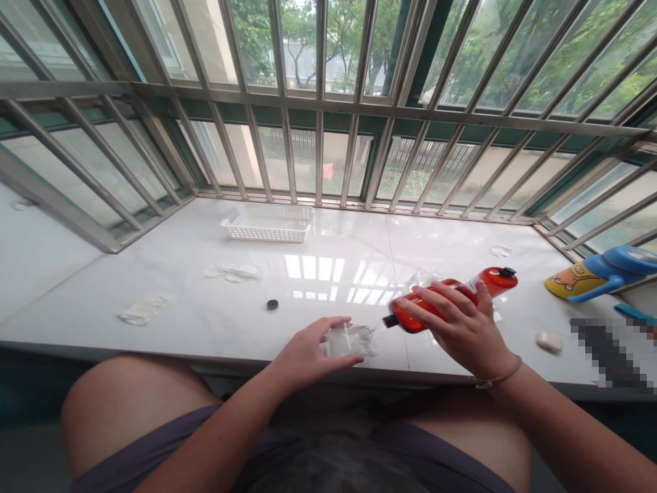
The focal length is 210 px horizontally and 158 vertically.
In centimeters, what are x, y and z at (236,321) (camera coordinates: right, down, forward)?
(-19.7, 21.6, 47.9)

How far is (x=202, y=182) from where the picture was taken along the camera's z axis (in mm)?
899

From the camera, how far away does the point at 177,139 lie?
74.6cm

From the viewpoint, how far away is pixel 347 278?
1.586 metres

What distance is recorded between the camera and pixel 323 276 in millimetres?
1385

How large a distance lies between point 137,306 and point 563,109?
49.89 inches

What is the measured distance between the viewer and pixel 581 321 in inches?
19.20

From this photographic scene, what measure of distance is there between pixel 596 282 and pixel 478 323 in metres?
0.476

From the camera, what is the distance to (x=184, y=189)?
0.873 meters

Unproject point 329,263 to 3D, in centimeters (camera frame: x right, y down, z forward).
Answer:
(1.2, 13.3, 125.7)

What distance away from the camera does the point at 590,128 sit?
50.5cm

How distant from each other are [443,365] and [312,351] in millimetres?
294

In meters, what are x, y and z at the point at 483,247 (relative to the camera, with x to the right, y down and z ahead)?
(0.727, 0.006, 0.934)

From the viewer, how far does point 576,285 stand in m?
0.499

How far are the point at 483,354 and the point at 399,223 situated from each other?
0.694 m

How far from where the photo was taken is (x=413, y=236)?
3.154ft
